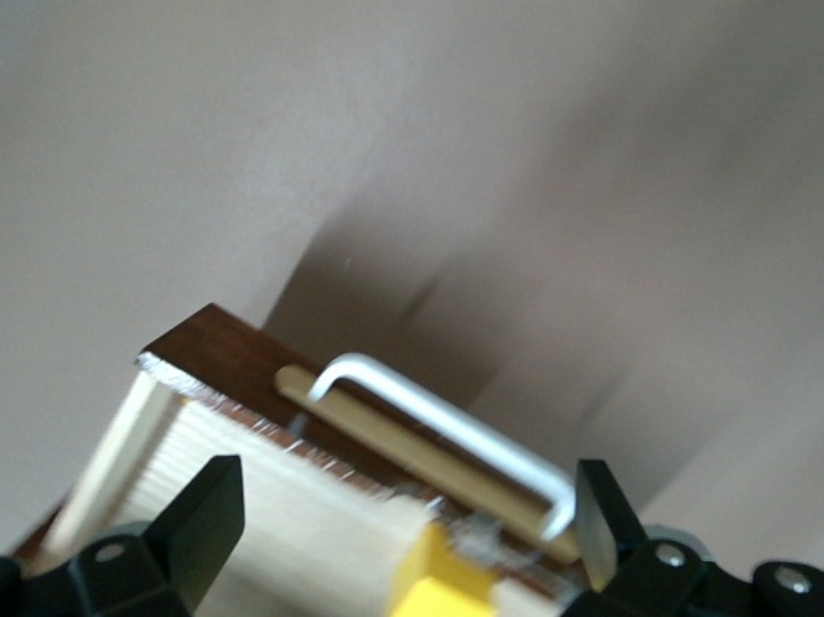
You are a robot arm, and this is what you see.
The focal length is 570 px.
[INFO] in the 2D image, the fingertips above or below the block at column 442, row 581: above
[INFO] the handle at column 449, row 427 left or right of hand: right
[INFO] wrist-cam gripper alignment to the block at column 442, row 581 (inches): 0 to the right and 5 down
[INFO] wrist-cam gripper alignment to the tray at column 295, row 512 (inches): 4 to the left and 5 down
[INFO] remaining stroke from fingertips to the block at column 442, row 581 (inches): 5
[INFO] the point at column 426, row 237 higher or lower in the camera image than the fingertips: higher
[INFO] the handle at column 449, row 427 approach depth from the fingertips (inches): 5
